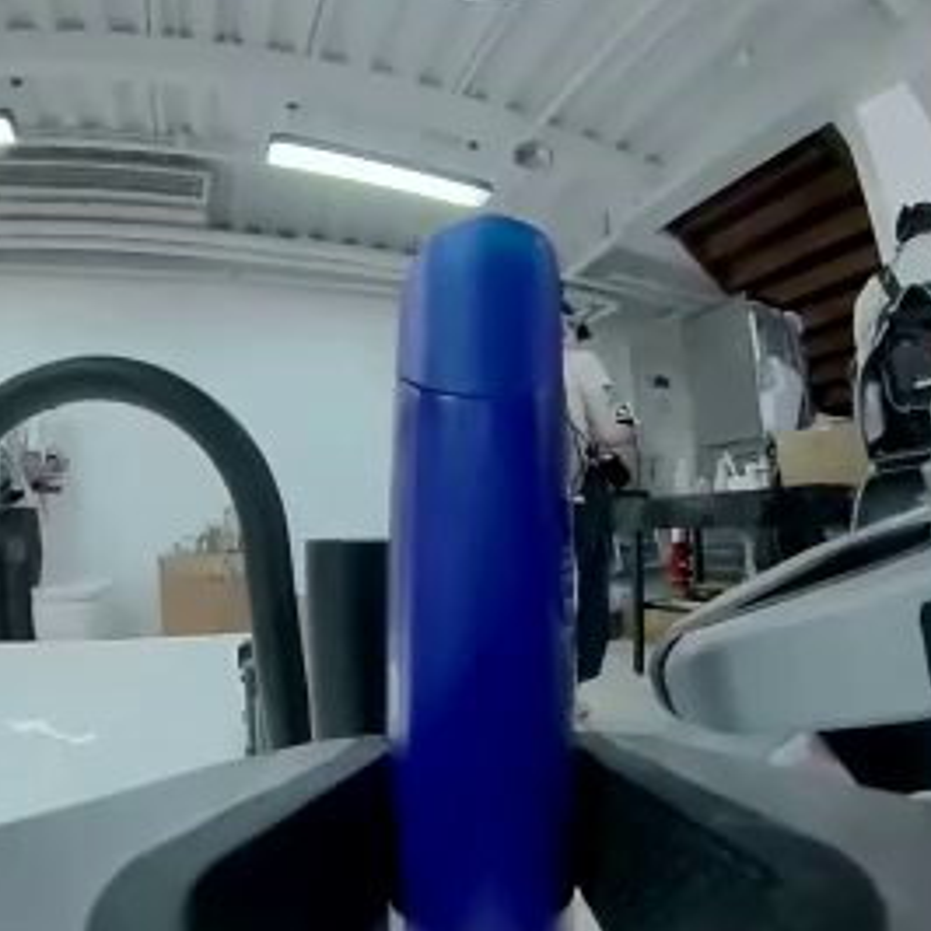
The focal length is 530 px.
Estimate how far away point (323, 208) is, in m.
3.145
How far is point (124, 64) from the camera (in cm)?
157.5
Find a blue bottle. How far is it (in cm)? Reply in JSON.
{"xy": [481, 488], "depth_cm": 7.7}
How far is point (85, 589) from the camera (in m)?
2.249
